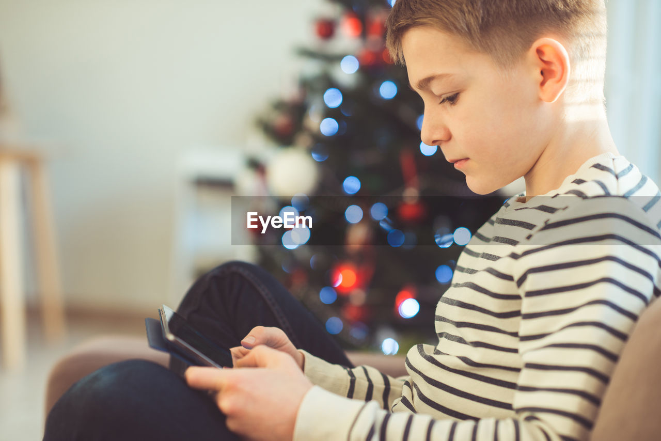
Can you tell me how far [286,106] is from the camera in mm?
1891

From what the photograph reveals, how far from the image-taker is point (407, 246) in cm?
163

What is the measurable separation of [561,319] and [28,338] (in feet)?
8.10

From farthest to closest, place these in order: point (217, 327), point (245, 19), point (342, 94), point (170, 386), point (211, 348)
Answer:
point (245, 19), point (342, 94), point (217, 327), point (211, 348), point (170, 386)

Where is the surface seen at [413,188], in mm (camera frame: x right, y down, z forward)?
(236, -92, 1601)

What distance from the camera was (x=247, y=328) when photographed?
2.08 ft

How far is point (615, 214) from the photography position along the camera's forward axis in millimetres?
409

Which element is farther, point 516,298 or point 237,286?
point 237,286

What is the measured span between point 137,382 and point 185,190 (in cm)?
210

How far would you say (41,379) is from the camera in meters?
1.86

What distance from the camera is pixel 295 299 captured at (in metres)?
0.69

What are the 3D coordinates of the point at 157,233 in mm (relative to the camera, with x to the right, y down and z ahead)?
(-845, 64, 2752)

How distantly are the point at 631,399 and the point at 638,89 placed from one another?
196cm

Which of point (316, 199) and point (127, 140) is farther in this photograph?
point (127, 140)

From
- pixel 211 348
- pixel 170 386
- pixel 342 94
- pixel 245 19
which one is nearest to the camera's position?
pixel 170 386

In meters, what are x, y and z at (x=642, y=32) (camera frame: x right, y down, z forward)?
(1.11, -0.67, 2.00)

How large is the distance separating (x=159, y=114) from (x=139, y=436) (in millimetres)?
2512

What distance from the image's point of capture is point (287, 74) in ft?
8.43

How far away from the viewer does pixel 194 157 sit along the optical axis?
2.43 metres

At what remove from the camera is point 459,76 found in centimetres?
51

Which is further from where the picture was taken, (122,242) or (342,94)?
(122,242)

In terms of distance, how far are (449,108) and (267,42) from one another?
7.37 ft

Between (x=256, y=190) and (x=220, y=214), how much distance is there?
0.66 meters
